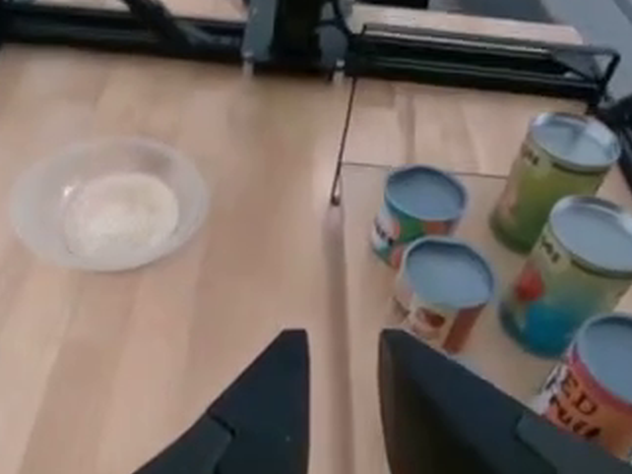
What distance is the point at [46, 36] from the camera at?
Around 75.7 centimetres
What distance is the point at [329, 449] from the camera at?
Around 43.9 centimetres
What distance is the point at [461, 307] from the camera at?
Around 41.1 centimetres
What distance is the point at [556, 435] from the camera at?
Around 7.0 centimetres
